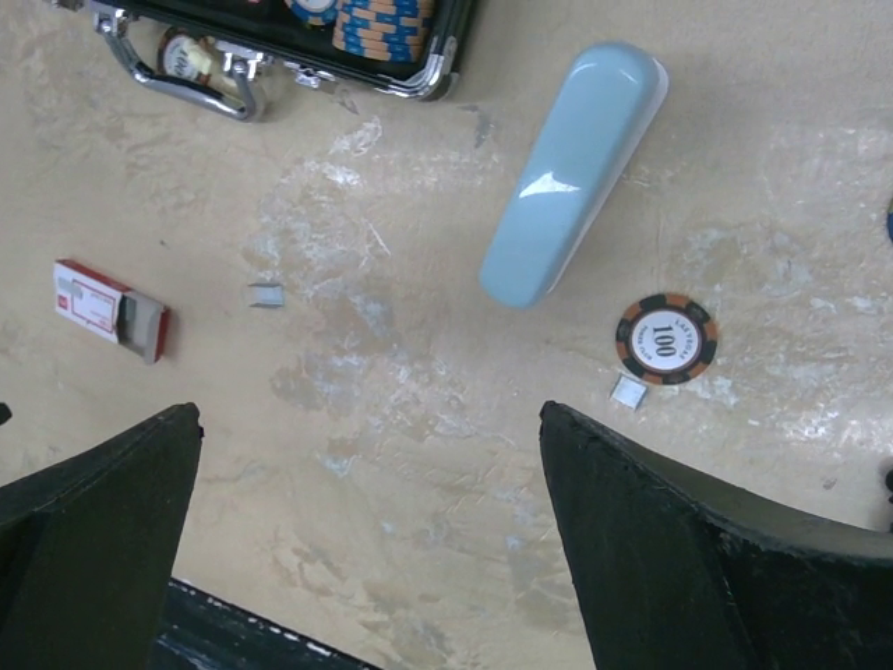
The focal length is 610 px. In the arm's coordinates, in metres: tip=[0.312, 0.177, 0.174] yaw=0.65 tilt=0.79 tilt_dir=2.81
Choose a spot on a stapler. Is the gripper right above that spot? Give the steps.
Stapler: pixel (571, 175)
Going straight down, the gripper lands at: (535, 345)
Error right in the picture: about 0.023 m
Error up in the picture: about 0.073 m
Picture right, in the arm's axes = (cos(yaw), sin(yaw)) = (cos(0.65), sin(0.65)) = (0.796, 0.605)
Picture up, in the arm's axes = (-sin(yaw), cos(yaw)) = (-0.605, 0.796)
Move = error right * picture right + error up * picture up = 0.023 * (0.796, 0.605) + 0.073 * (-0.605, 0.796) = (-0.026, 0.072) m
Target = tip + move = (0.312, 0.177) + (-0.026, 0.072) = (0.286, 0.249) m
Length of the move = sqrt((-0.026)^2 + 0.072^2) = 0.077 m
Lined up (within 0.02 m)? 0.077 >= 0.02, so no
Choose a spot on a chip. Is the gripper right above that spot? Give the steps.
Chip: pixel (666, 337)
Going straight down, the gripper lands at: (535, 345)
Error right in the picture: about 0.056 m
Error up in the picture: about 0.009 m
Picture right, in the arm's axes = (cos(yaw), sin(yaw)) = (cos(0.65), sin(0.65)) = (0.796, 0.605)
Picture up, in the arm's axes = (-sin(yaw), cos(yaw)) = (-0.605, 0.796)
Move = error right * picture right + error up * picture up = 0.056 * (0.796, 0.605) + 0.009 * (-0.605, 0.796) = (0.039, 0.041) m
Target = tip + move = (0.312, 0.177) + (0.039, 0.041) = (0.351, 0.218) m
Length of the move = sqrt(0.039^2 + 0.041^2) = 0.057 m
Lined up (within 0.02 m)? 0.057 >= 0.02, so no
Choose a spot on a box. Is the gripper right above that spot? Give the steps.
Box: pixel (112, 310)
Going straight down, the gripper lands at: (535, 345)
Error right in the picture: about -0.284 m
Error up in the picture: about 0.000 m
Picture right, in the arm's axes = (cos(yaw), sin(yaw)) = (cos(0.65), sin(0.65)) = (0.796, 0.605)
Picture up, in the arm's axes = (-sin(yaw), cos(yaw)) = (-0.605, 0.796)
Move = error right * picture right + error up * picture up = -0.284 * (0.796, 0.605) + 0.000 * (-0.605, 0.796) = (-0.226, -0.172) m
Target = tip + move = (0.312, 0.177) + (-0.226, -0.172) = (0.086, 0.005) m
Length of the move = sqrt((-0.226)^2 + (-0.172)^2) = 0.284 m
Lined up (within 0.02 m)? 0.284 >= 0.02, so no
